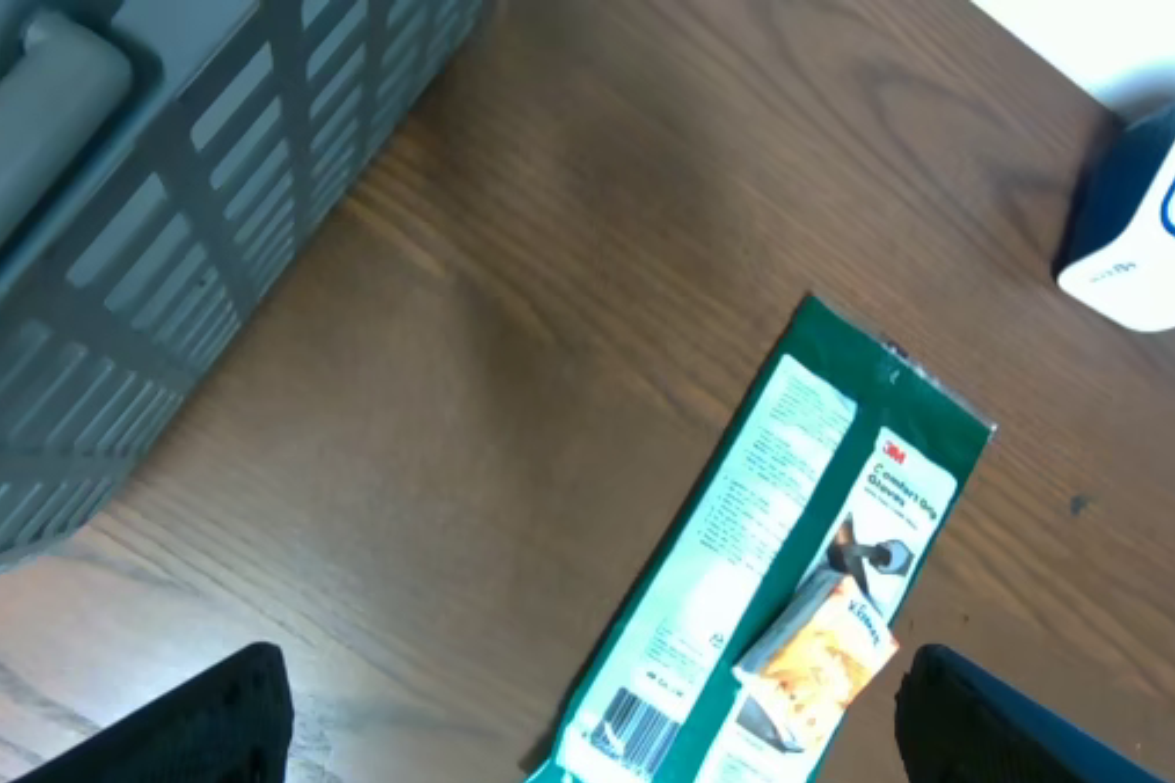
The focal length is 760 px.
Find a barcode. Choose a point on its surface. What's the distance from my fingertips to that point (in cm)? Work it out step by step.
Where the fingertips would meet: pixel (591, 685), depth ≈ 9.5 cm
Barcode: pixel (631, 737), depth ≈ 35.9 cm
Ahead = object depth − fingertip depth = 35.9 − 9.5 = 26.4 cm
Right of the fingertips ≈ 1.6 cm
Down from the fingertips ≈ 11.9 cm
Total distance = √(ahead² + right² + down²) = √(26.4² + 1.6² + 11.9²) = 29.0 cm
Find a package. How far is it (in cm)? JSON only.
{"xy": [821, 499], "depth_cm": 40.4}
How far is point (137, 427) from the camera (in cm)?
26.2
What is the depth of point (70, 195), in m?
0.12
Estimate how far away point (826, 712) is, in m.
0.36
